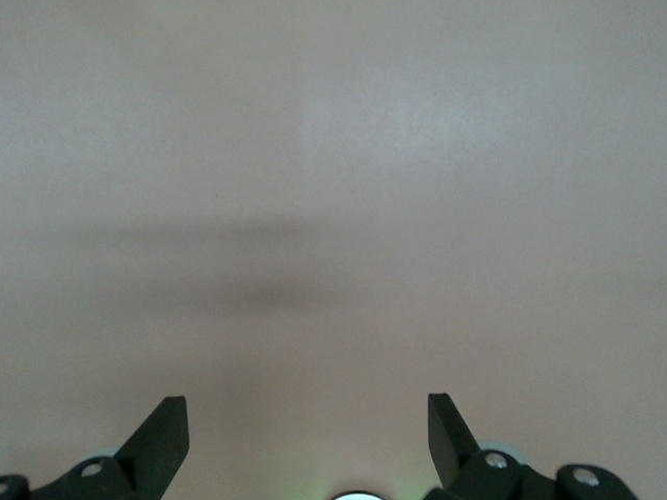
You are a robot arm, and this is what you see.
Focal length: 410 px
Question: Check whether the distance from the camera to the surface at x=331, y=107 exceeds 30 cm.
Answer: Yes.

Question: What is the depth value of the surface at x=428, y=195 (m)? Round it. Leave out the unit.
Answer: 0.61

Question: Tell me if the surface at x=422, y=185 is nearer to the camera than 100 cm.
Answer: Yes.

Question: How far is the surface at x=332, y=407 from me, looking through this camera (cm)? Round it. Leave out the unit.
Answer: 68

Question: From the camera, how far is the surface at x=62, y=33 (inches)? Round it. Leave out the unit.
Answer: 23

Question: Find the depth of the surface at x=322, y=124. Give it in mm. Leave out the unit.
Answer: 592

